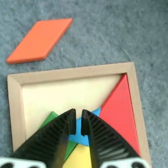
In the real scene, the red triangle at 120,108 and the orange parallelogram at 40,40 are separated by 99 mm, point to point.
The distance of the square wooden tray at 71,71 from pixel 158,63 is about 95 mm.
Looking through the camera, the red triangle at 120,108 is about 149 mm away.
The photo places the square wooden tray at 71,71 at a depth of 150 mm.
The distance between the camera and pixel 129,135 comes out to 147 mm.
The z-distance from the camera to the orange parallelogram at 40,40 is 149 mm.
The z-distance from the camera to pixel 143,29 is 176 mm.
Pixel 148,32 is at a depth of 176 mm.
